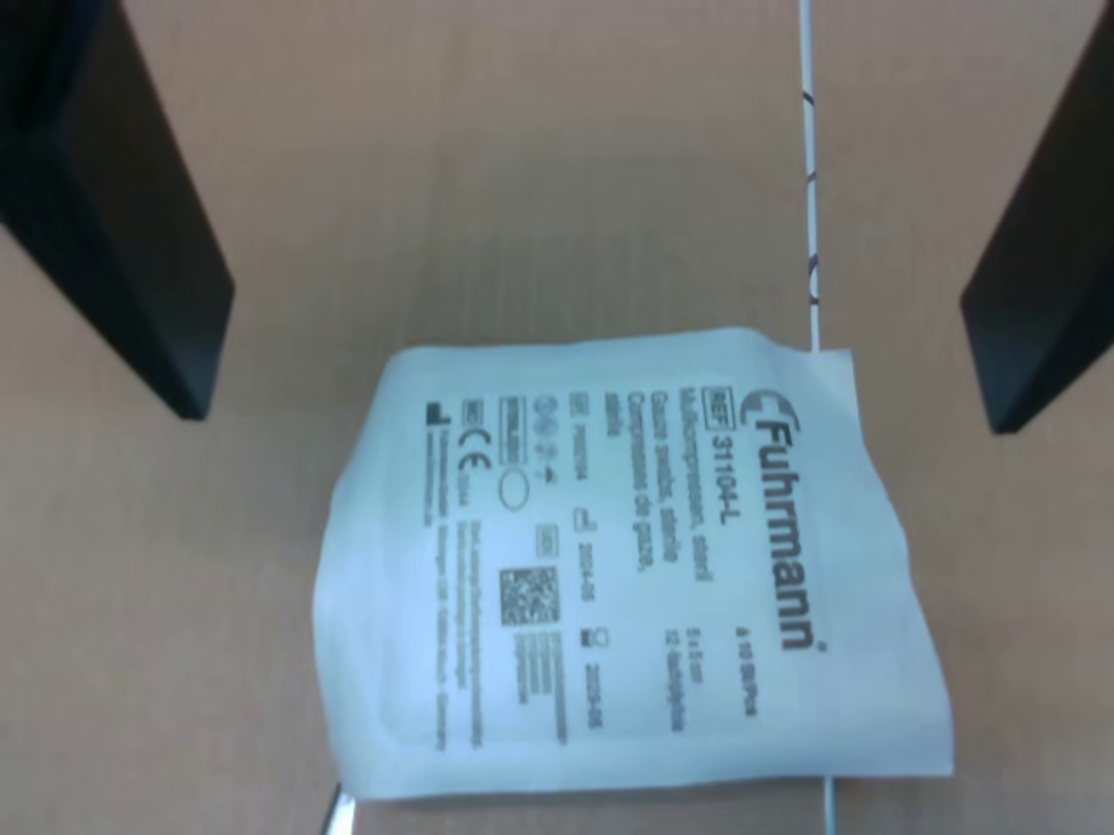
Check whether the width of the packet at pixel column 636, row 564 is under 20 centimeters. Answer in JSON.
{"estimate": true}

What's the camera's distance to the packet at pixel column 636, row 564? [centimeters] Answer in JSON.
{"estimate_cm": 15.6}

